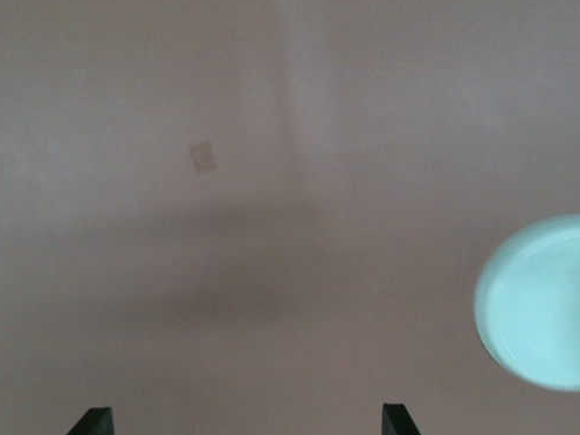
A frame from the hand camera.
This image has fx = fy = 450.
**Question:** What is the separation between the fingertips and the pale mint-green plate seen at (561,292)?
**Answer:** 40.0 centimeters.

